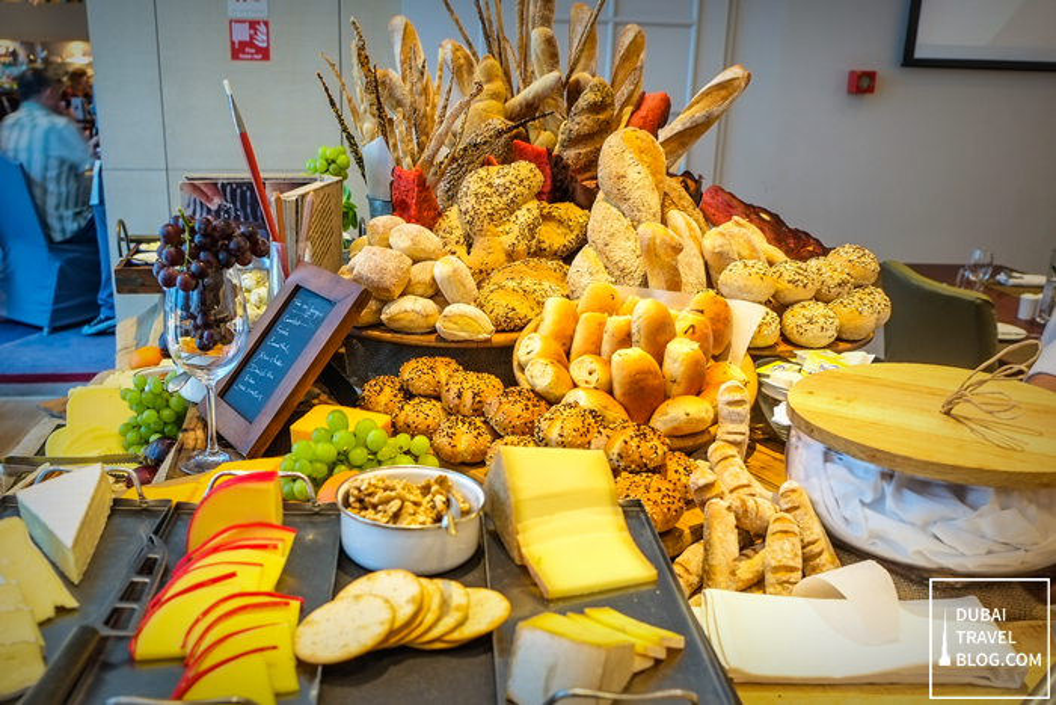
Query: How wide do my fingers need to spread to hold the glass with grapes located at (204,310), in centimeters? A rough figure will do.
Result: Best guess: 8cm.
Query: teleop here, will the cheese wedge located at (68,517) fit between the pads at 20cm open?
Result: Yes
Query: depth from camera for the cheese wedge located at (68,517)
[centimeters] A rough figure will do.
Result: 77cm, roughly.
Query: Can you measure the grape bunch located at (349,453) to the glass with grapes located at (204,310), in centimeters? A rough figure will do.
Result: Approximately 21cm.
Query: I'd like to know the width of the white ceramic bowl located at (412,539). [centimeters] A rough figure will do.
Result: 11cm, roughly.
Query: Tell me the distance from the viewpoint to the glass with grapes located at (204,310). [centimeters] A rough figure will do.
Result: Around 106cm.
